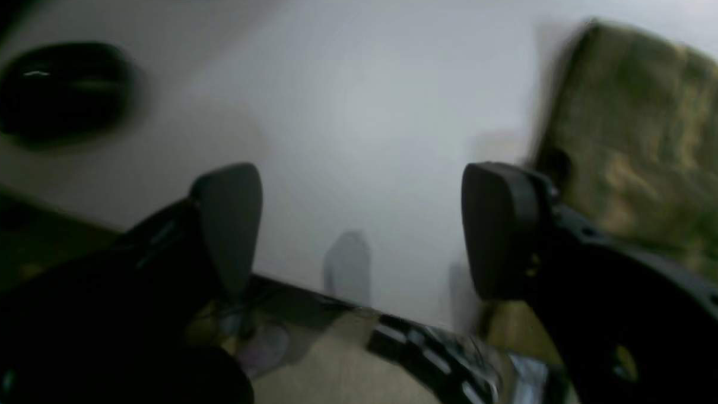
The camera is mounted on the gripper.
<question>Which is nearer to the camera, would you say: pixel <676, 158> or pixel <184, 50>?</question>
<answer>pixel <676, 158></answer>
<question>Which is nearer to the camera, would you say: pixel <482, 328> or pixel <205, 88>?</question>
<answer>pixel <482, 328></answer>
<question>What's the straight distance from pixel <205, 88> over to pixel <428, 113> in mm? A rough figure will do.</question>
<answer>168</answer>
<question>Find the depth of pixel <545, 37>. Answer in mm. A rough figure will do.</question>
<answer>220</answer>
